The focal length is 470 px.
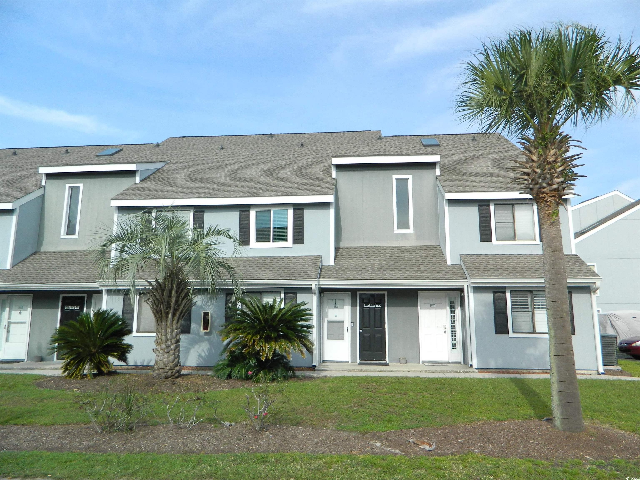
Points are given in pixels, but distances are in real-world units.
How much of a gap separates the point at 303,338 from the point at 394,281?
3583 millimetres

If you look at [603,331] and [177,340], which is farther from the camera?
[603,331]

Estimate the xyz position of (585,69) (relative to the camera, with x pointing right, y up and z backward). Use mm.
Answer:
(4475, 2868, -7988)

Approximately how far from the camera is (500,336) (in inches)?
543

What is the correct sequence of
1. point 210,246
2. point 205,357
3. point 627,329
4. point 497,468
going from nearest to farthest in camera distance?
1. point 497,468
2. point 210,246
3. point 205,357
4. point 627,329

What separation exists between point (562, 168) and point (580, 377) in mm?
7135

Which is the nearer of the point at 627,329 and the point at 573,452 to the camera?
the point at 573,452

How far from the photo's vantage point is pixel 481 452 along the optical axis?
6867 millimetres

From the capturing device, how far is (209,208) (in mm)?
16000

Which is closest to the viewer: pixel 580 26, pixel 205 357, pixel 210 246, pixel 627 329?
pixel 580 26

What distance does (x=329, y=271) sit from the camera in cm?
1470

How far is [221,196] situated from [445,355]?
8860 mm

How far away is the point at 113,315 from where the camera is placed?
12.9 m

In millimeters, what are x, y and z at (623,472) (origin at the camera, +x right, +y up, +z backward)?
(3961, -3034, -6191)

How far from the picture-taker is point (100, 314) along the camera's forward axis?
1259 centimetres

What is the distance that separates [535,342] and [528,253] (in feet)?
9.09

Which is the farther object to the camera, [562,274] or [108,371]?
[108,371]

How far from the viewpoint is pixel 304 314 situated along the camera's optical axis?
12.4 metres

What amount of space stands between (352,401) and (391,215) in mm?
8024

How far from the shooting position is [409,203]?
53.6 feet

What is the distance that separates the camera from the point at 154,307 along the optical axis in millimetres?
11906

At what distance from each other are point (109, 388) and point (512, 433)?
336 inches

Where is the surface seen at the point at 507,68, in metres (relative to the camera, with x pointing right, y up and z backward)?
(3.32, 3.04, -8.40)
